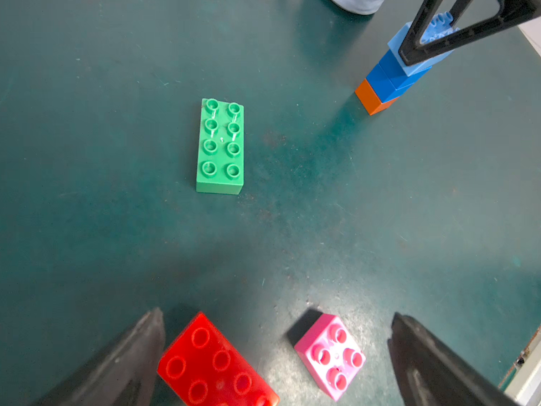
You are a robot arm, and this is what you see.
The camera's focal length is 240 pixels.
Q1. How far must I translate sideways so my jaws align with the long red brick at (216,371)? (in meters) Just the number. Count left as positive.
A1. +0.032

Q2. In the eye-in-hand camera, how far vertically is the long red brick at (216,371) from the gripper's approach line? (in meters) Just the number. Count up as positive.
A2. -0.046

Q3. I need to center on the long green brick at (220,147). Shift left or right?
A3. left

Q4. Determine if the small pink brick at (331,353) is positioned left of the end effector.
A4. No.

Q5. How far ahead of your fingertips is the long red brick at (216,371), counting only the way the gripper faces? (in meters) Just the number.
A5. 0.011

Q6. by how far is the long green brick at (220,147) above or below the gripper axis in the wrist cam image
(in meters) Just the number. Positive means up.
A6. +0.040

